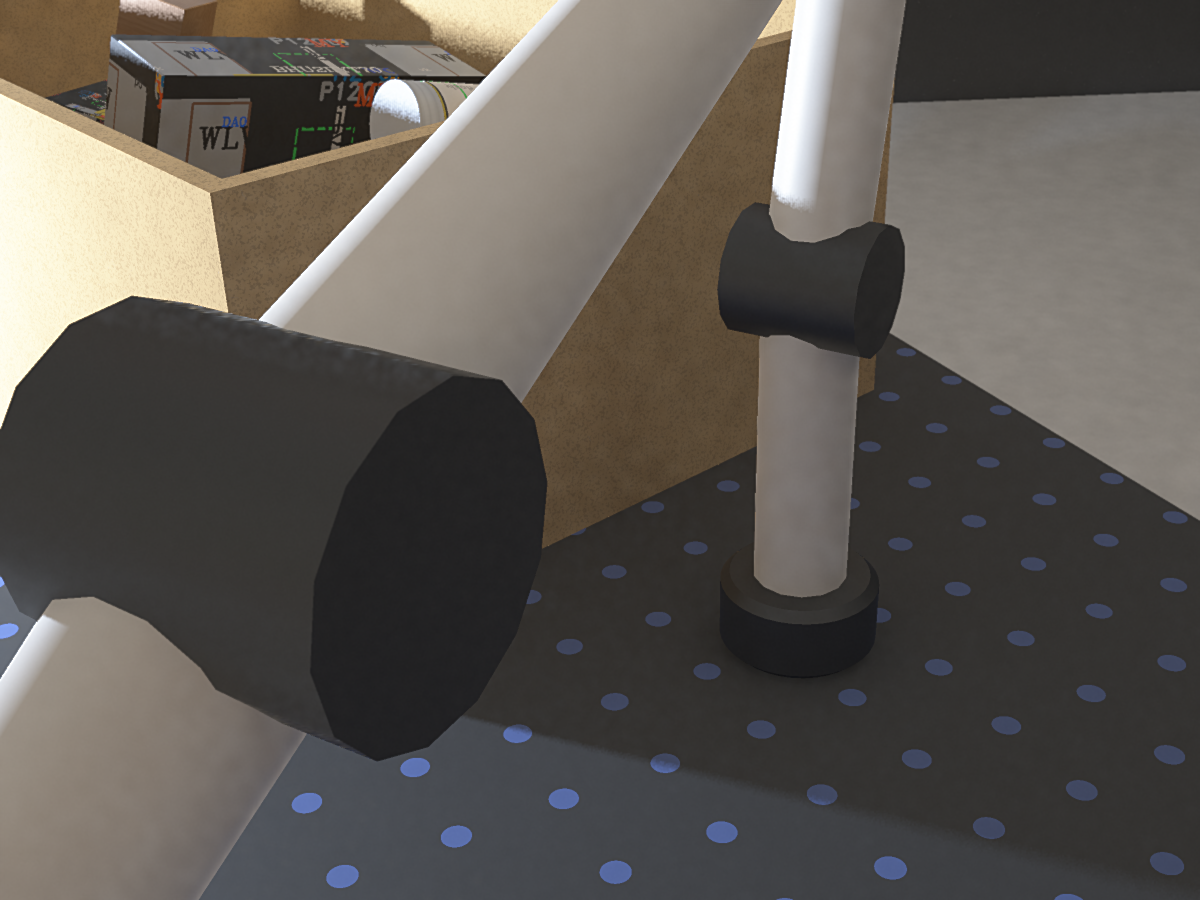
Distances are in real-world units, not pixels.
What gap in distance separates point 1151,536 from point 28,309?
0.569 m

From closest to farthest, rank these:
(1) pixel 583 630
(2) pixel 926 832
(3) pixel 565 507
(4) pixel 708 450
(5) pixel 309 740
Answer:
1. (2) pixel 926 832
2. (5) pixel 309 740
3. (1) pixel 583 630
4. (3) pixel 565 507
5. (4) pixel 708 450

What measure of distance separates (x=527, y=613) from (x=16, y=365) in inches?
12.57

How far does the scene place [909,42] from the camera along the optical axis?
399.5 centimetres

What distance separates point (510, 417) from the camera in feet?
0.691

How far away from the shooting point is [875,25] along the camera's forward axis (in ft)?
1.843

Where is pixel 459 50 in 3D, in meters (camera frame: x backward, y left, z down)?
(-1.082, 0.099, -0.281)

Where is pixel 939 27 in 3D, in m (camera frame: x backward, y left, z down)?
(-3.980, -0.878, -1.093)

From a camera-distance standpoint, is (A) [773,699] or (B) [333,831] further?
(A) [773,699]

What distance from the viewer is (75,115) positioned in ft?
2.185

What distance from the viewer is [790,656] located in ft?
2.142

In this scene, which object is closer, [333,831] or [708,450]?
[333,831]

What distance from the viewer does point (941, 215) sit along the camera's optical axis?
3.316 m

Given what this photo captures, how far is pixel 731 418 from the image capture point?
0.824m

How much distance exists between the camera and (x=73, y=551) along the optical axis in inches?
7.92

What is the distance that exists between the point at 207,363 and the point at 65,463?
2.3cm

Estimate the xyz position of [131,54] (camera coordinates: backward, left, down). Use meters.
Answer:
(-0.826, 0.252, -0.212)

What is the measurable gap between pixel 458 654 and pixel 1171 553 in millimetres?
605

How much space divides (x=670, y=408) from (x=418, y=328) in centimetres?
56.8

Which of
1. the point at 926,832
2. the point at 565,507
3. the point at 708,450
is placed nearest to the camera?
the point at 926,832

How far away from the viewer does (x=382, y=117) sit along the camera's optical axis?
2.575ft

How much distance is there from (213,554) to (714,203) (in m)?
0.593
